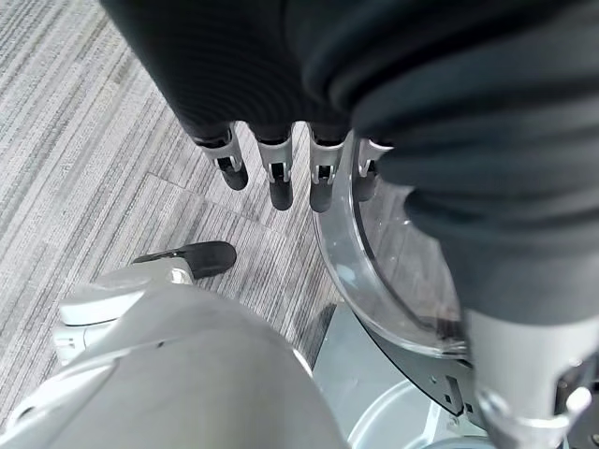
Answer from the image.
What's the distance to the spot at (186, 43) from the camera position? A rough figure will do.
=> 6 centimetres
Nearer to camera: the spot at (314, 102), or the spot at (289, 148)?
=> the spot at (314, 102)
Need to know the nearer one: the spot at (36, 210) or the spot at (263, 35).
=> the spot at (263, 35)
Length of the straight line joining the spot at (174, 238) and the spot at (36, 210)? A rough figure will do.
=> 20 centimetres
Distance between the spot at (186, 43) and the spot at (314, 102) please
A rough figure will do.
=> 3 centimetres
